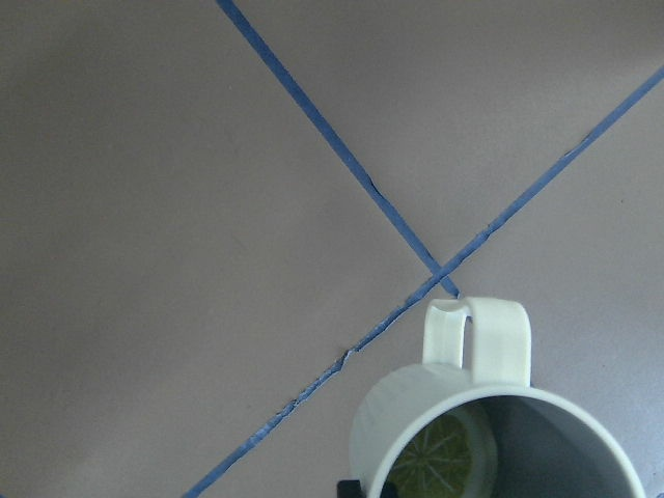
[INFO] camera range to the spot at (503, 329): 19.1 centimeters
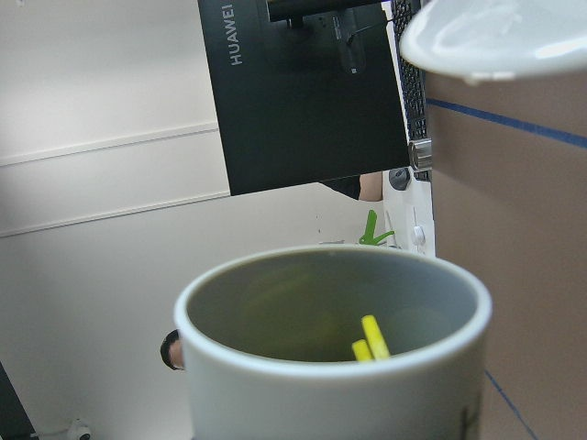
[INFO] camera range to the spot at (298, 231): 282.7 centimeters
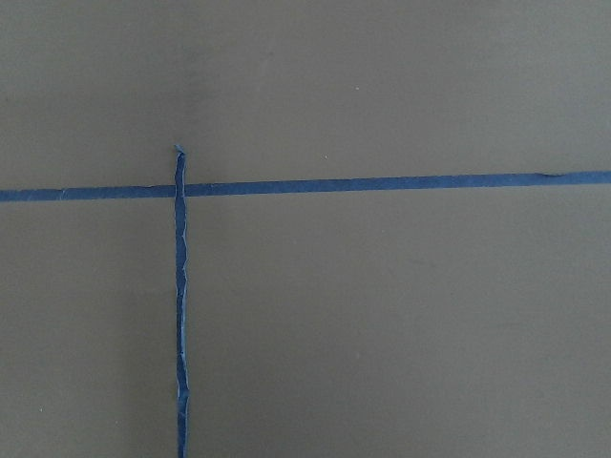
[INFO] camera range to the spot at (173, 309): 35.9 centimeters
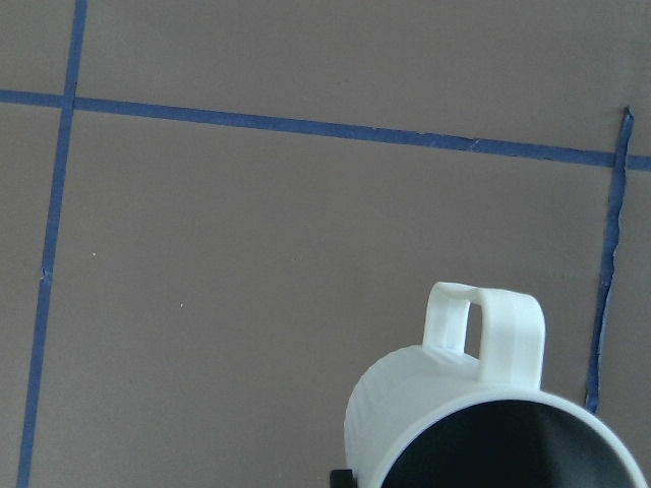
[INFO] camera range to the spot at (568, 237): 32.0 centimeters
